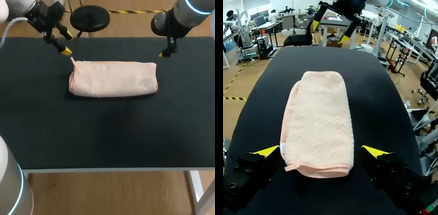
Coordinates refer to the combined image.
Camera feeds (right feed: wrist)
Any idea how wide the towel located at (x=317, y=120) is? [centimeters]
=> 20.8 centimetres
